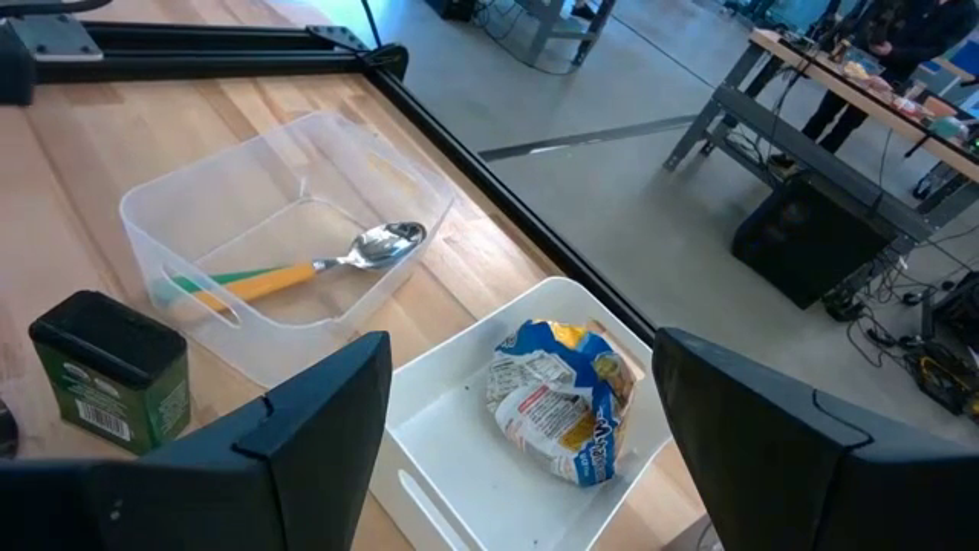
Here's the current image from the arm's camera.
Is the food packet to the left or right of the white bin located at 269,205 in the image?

Right.

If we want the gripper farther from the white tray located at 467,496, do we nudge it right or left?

Right.

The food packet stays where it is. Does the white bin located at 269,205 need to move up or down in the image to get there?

Down.

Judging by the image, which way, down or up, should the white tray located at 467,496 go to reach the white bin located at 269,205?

Up.

